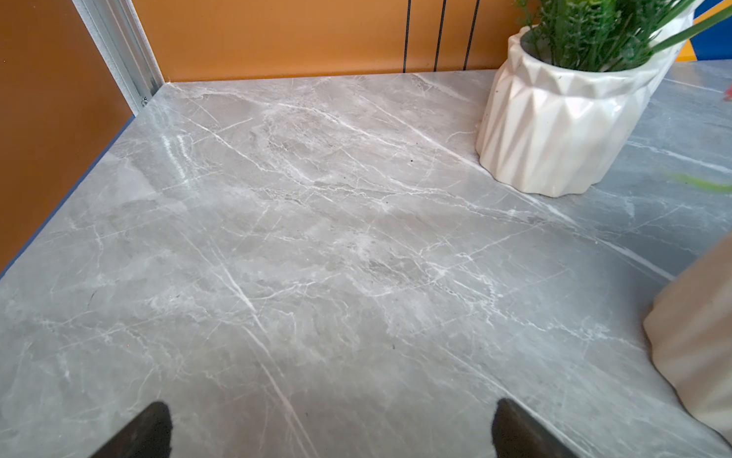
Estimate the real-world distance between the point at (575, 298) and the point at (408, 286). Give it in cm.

9.2

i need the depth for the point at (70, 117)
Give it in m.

0.316

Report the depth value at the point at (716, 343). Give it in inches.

5.9

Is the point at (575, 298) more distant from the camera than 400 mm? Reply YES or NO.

NO.

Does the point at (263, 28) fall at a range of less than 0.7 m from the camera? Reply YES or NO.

YES.

